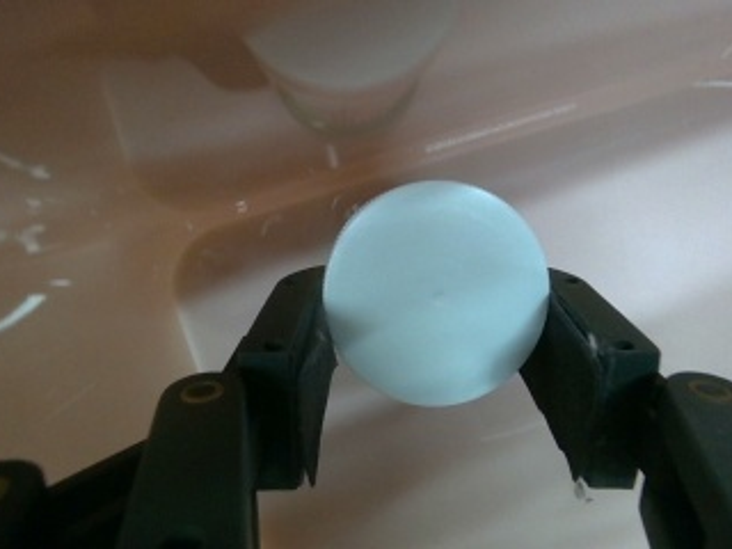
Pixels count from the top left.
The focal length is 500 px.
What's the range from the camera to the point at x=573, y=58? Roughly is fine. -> Approx. 14 cm
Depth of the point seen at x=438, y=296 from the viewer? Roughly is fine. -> Approx. 9 cm
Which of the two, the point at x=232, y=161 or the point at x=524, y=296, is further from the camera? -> The point at x=232, y=161
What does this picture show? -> A black two-fingered gripper holds a pale bluish-white round object above a shiny, light-coloured surface with raised edges.
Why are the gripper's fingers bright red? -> The gripper's fingers aren't red; they are black.
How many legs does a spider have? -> A spider has eight legs.
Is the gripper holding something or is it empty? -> The gripper is holding a pale, round object between its fingers.
